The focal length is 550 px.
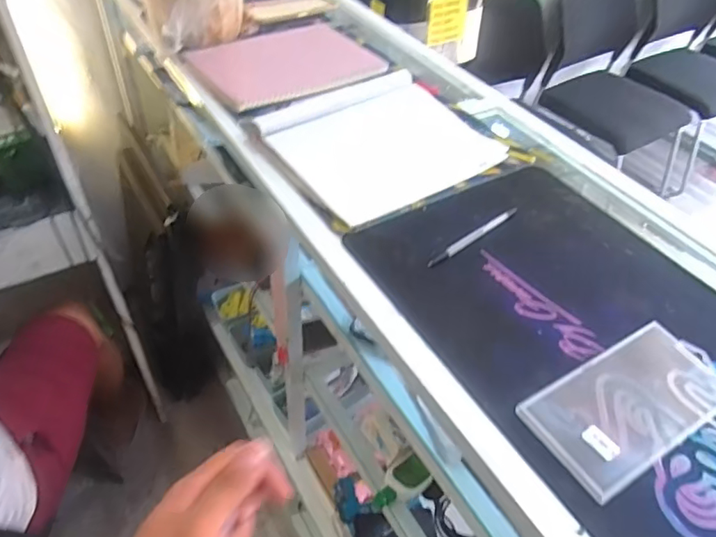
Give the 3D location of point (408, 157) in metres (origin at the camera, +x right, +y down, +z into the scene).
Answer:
(0.064, -0.141, 0.696)

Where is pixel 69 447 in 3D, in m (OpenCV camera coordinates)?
(-0.545, 0.338, 1.031)

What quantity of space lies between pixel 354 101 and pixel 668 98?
2004 mm

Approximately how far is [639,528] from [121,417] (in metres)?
1.45

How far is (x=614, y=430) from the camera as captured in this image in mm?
435

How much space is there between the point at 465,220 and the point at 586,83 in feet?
6.96

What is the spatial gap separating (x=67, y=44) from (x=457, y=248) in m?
1.20

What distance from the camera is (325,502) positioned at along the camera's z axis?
3.841 ft

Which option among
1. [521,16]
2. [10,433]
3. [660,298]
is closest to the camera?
[660,298]

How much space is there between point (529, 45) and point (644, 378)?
189.1cm

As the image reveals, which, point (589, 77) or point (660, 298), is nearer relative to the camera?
point (660, 298)

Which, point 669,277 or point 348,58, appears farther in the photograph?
point 348,58

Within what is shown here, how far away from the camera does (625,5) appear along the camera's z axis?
2132 mm

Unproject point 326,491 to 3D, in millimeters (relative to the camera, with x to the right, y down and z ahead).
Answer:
(-67, 481, 1177)

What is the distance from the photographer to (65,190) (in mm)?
999

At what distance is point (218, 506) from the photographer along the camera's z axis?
32.0 centimetres

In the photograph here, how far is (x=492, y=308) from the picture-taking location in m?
0.52

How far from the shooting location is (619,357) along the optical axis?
1.577 feet

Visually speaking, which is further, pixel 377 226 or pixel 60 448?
pixel 60 448

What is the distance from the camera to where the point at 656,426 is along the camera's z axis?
43.8 centimetres

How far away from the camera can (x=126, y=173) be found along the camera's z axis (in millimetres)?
1421

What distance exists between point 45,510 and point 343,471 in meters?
0.56

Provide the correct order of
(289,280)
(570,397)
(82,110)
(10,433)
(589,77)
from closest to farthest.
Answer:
(570,397), (289,280), (10,433), (82,110), (589,77)
